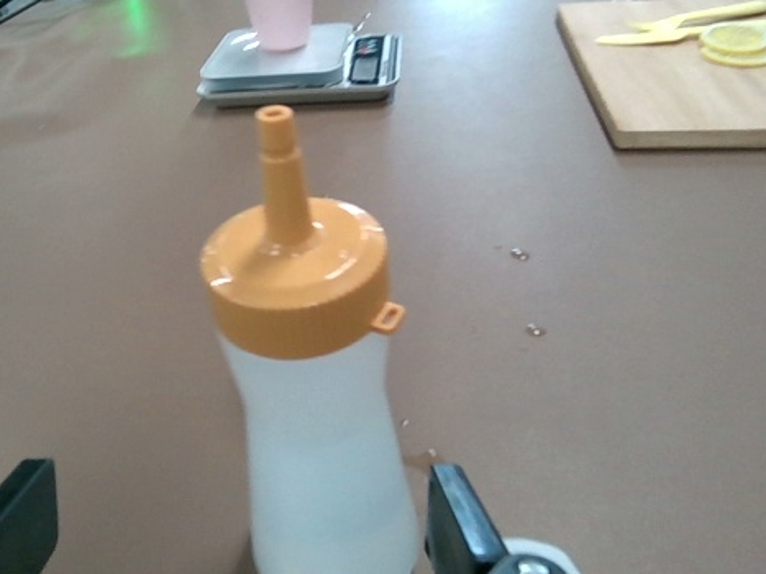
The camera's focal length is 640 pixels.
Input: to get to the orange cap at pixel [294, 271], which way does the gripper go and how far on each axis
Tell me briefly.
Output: 1.2 cm right, 5.2 cm up and 0.8 cm forward, gripper frame.
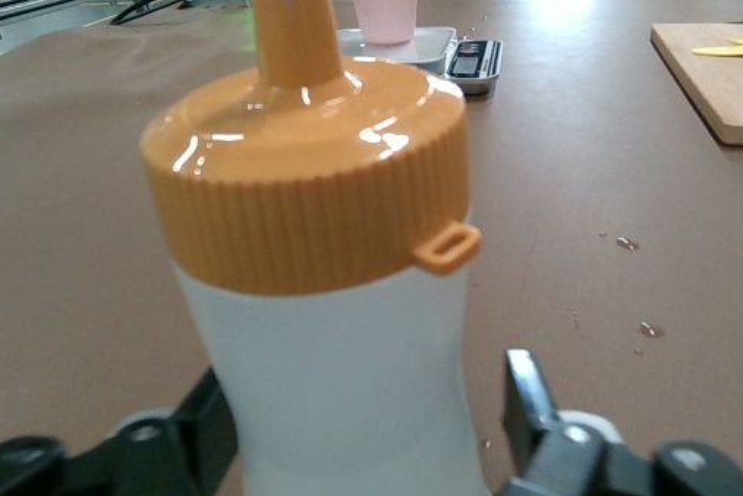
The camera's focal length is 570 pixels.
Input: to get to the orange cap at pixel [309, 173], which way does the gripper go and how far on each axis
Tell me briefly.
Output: 0.3 cm left, 6.9 cm up and 8.8 cm back, gripper frame.
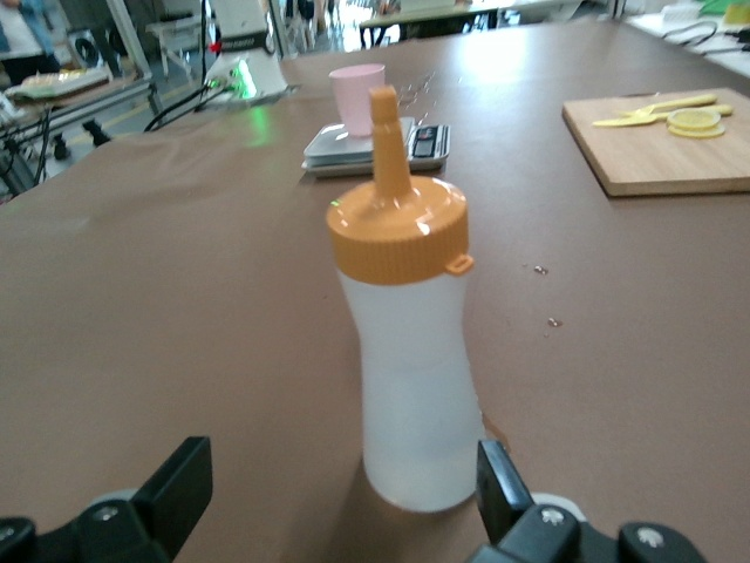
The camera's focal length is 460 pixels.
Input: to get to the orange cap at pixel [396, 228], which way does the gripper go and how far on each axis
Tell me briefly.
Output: 1.7 cm right, 7.9 cm up and 1.1 cm back, gripper frame.
